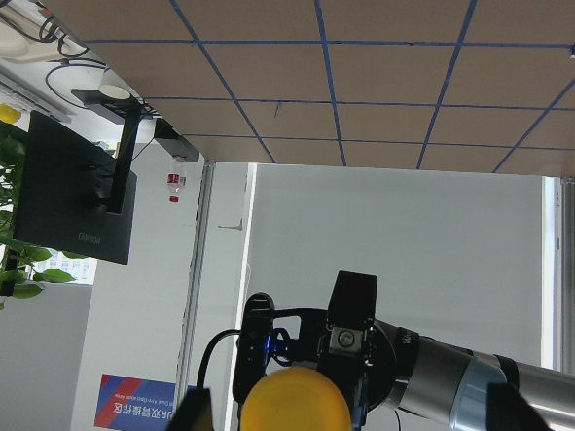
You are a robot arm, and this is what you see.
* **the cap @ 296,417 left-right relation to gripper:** left
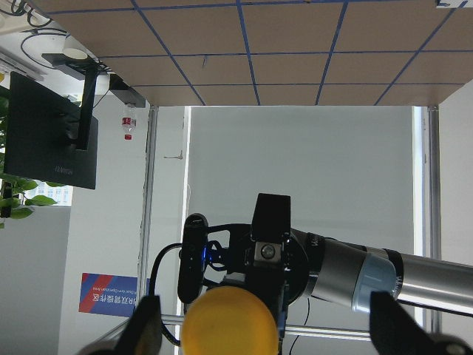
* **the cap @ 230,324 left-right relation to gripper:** left
